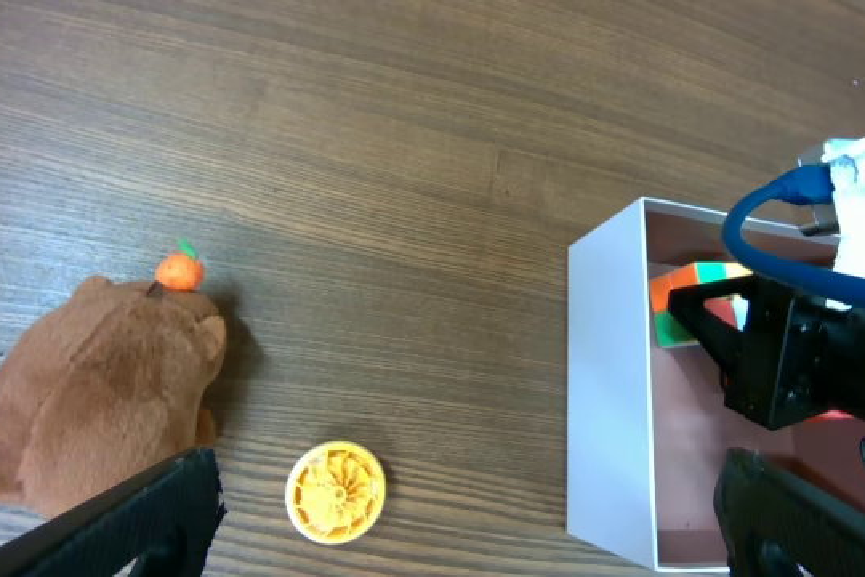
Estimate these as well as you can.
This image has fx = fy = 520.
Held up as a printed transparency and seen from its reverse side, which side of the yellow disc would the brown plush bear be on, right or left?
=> Right.
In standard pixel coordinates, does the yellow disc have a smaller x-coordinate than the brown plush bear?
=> No.
